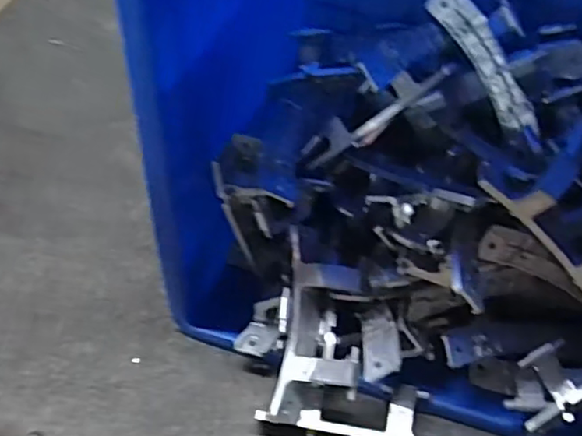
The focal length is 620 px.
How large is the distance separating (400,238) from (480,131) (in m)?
0.137

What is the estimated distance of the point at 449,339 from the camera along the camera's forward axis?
477mm

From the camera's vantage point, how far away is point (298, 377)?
462mm

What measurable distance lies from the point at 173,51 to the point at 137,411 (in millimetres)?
289

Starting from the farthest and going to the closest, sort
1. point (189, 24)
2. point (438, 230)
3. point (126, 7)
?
point (438, 230) > point (189, 24) > point (126, 7)

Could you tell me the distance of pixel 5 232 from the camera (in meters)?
0.644

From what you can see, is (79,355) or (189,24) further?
(79,355)

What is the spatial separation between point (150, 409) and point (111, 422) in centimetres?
3.1

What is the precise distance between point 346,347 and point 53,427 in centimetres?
23.6

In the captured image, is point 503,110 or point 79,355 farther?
point 79,355

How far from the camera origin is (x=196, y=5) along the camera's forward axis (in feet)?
1.357

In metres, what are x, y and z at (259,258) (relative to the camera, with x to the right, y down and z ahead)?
(-0.026, 0.036, 0.548)

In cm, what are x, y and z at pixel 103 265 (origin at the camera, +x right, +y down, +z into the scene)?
(-18.1, 4.7, 62.1)

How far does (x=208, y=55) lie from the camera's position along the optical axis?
0.448 meters

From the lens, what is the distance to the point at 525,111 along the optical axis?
48.9cm

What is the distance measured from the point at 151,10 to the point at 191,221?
181 millimetres

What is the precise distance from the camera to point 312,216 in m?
0.549

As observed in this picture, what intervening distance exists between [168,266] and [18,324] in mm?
167

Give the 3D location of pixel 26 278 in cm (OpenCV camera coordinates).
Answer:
(-24.8, 5.8, 60.7)

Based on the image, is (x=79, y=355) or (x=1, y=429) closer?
(x=1, y=429)

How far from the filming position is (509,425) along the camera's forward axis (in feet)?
1.563

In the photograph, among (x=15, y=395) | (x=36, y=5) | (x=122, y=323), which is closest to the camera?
(x=15, y=395)

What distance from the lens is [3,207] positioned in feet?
2.198
